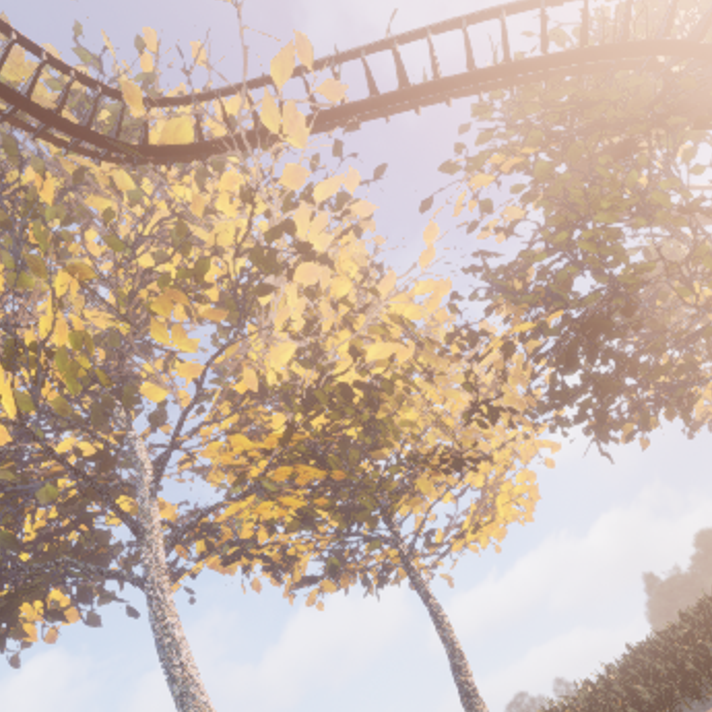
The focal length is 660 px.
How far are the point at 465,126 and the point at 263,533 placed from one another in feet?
60.9

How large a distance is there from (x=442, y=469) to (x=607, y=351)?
7.88m

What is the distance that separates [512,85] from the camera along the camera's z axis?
18.6m

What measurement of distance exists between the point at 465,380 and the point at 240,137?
1138cm

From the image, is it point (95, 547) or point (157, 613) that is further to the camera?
point (95, 547)

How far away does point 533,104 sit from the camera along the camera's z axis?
20257 mm

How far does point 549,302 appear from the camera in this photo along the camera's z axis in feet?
73.0

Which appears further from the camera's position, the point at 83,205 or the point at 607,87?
the point at 83,205

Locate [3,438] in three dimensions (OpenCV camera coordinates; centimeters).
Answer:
(-1228, 289, 2179)

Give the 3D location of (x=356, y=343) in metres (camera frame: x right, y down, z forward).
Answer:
(-0.13, -0.40, 25.11)

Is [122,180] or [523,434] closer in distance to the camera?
[122,180]

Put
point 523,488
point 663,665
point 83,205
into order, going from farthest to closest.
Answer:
point 523,488
point 83,205
point 663,665

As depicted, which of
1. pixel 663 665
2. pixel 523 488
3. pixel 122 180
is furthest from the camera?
pixel 523 488

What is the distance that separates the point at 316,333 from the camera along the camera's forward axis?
2878cm

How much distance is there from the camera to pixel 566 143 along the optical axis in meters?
22.9

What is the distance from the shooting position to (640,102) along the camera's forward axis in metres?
20.1

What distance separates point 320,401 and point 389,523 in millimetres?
7135

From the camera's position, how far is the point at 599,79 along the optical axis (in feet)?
69.2

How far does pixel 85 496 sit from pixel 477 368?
17147 millimetres

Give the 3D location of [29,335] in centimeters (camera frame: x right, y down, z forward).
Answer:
(-1024, -61, 1989)

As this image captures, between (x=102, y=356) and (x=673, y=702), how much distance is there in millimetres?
24288

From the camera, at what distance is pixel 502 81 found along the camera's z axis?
19.0m

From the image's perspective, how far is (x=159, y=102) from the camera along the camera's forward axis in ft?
63.3
